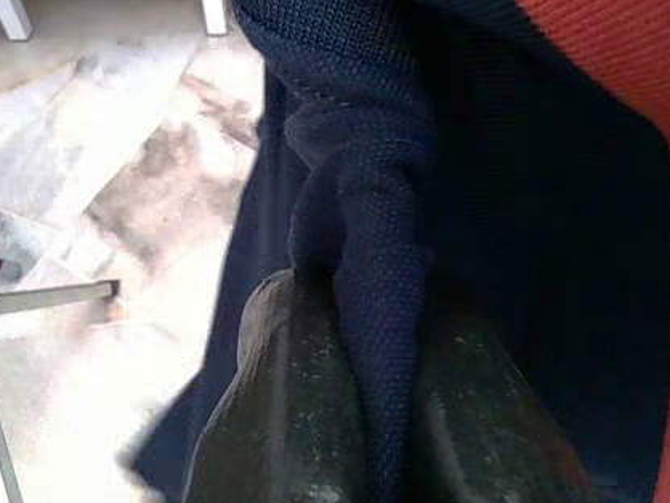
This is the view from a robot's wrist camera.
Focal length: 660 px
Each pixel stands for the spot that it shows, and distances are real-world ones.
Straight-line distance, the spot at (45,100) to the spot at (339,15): 1.186 meters.
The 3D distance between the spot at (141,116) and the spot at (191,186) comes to 0.196 meters.
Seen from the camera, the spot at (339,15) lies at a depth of 0.075 meters.
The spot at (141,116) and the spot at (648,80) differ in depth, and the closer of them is the spot at (648,80).
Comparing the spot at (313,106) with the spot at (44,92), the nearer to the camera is the spot at (313,106).
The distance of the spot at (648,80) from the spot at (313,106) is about 0.038 meters.
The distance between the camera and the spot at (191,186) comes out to 1.001 meters.
